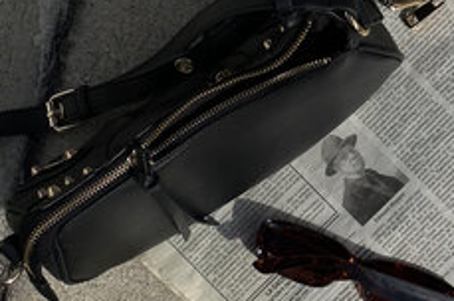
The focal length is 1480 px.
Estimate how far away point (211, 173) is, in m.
0.955
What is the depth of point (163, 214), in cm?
95.8
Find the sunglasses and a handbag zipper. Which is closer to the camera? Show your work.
Sunglasses: at (363, 272), depth ≈ 101.9 cm
Handbag zipper: at (177, 135), depth ≈ 91.8 cm
Compare the depths: 91.8 < 101.9
Closer: handbag zipper
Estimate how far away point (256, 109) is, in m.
0.933
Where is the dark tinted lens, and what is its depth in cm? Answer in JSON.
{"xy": [407, 288], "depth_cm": 102.0}
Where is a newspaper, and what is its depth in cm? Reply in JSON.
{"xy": [423, 206], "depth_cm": 104.4}
